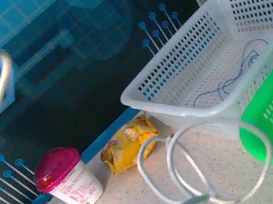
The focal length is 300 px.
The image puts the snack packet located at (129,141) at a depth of 548 mm.
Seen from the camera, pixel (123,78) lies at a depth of 767 mm.
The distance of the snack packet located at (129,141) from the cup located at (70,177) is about 122 mm.
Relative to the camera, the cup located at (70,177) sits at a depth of 506 mm.
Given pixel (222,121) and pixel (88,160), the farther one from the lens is pixel (88,160).
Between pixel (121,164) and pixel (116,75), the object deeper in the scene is pixel (116,75).
